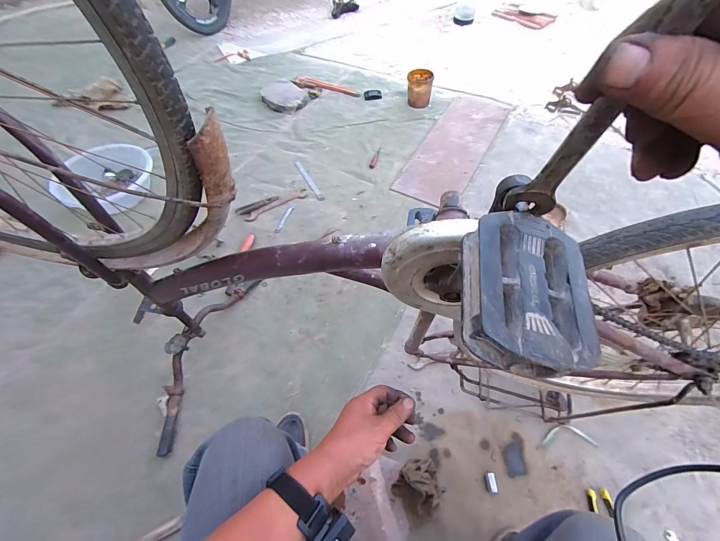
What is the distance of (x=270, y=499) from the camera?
345mm

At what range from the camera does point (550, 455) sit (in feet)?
2.66

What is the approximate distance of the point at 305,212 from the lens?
1.25m

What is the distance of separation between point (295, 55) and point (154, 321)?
5.129 feet

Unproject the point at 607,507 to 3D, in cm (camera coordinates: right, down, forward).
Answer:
(56.5, 54.0, 76.1)

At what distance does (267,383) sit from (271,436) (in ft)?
1.76

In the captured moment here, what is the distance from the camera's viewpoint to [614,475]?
776 millimetres

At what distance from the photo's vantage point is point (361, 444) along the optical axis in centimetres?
38.9

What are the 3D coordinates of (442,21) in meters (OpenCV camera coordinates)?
(0.494, -1.488, 1.999)

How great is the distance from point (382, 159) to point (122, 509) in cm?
134.4

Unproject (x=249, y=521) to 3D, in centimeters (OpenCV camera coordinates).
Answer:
(-10.9, 24.6, 32.8)

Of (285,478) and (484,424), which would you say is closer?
(285,478)

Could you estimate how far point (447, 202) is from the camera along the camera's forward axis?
43.6cm

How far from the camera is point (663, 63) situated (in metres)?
0.12

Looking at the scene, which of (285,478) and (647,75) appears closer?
(647,75)

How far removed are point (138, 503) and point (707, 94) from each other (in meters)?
1.10

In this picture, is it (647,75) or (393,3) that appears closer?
(647,75)

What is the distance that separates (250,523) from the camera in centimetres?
32.7

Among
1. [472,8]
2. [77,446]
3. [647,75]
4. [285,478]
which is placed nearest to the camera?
[647,75]

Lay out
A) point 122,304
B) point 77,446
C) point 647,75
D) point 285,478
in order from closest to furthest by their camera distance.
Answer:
1. point 647,75
2. point 285,478
3. point 77,446
4. point 122,304

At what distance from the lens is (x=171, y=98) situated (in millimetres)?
290

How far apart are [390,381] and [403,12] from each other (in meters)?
2.19

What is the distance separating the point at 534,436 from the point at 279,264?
0.77m
